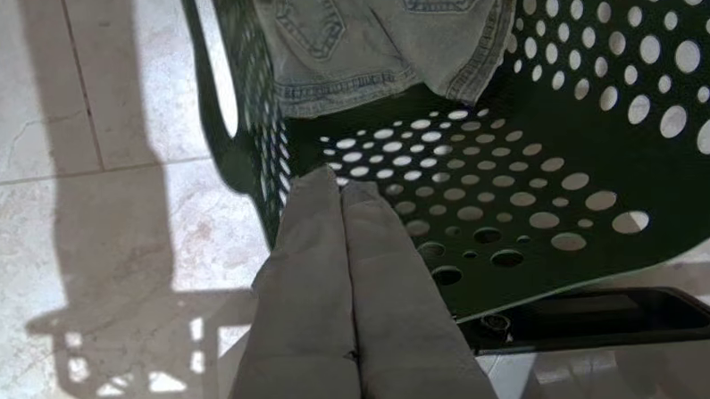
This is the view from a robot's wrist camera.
1. depth from camera for the spot at column 609, row 398
a) 96.7 centimeters
b) 426.8 centimeters
c) 46.0 centimeters
d) 203.2 centimeters
c
2. Is distance camera to the spot at column 478, row 226 smaller than 30 centimeters?
a) No
b) Yes
a
3. Does the spot at column 66, row 253 or the spot at column 471, row 308 sit farther from the camera?
a) the spot at column 471, row 308
b) the spot at column 66, row 253
b
